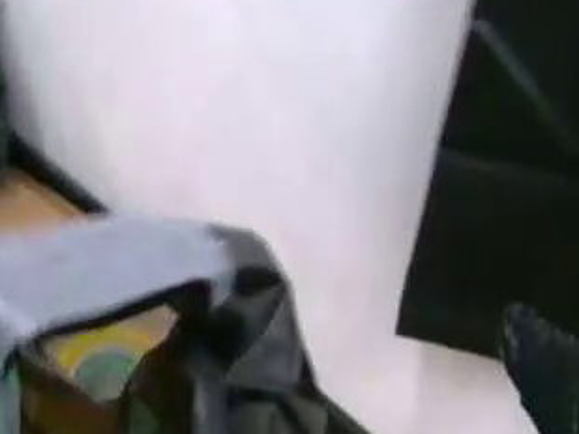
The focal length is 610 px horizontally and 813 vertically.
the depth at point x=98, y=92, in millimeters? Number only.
679
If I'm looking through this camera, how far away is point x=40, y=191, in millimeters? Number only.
727
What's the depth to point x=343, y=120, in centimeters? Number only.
50.1
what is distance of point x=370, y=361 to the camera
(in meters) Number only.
0.562
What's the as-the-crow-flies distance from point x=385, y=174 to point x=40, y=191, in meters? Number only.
0.446
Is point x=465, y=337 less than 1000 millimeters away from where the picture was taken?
Yes.
